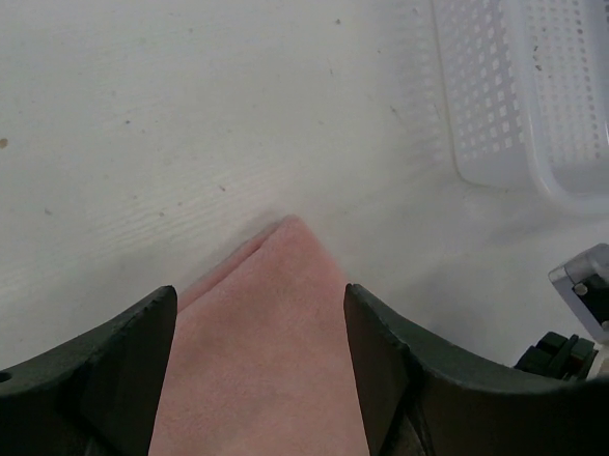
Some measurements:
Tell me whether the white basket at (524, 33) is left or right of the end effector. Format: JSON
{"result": "right"}
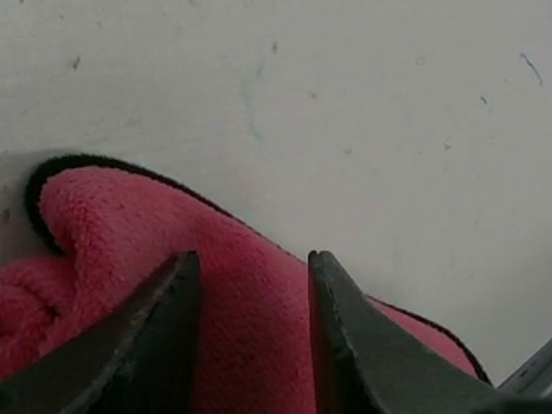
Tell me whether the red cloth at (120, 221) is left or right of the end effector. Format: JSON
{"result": "left"}
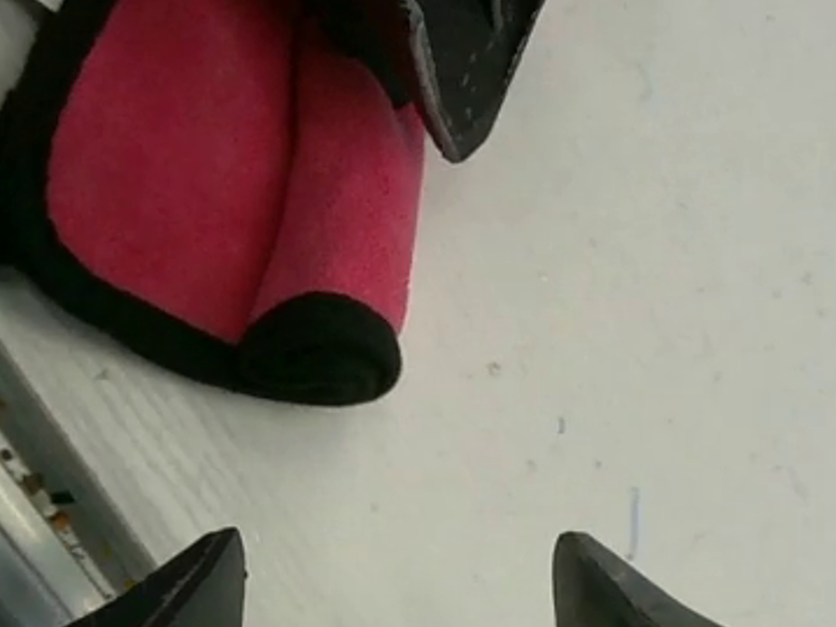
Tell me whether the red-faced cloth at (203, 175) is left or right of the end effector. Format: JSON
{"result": "left"}
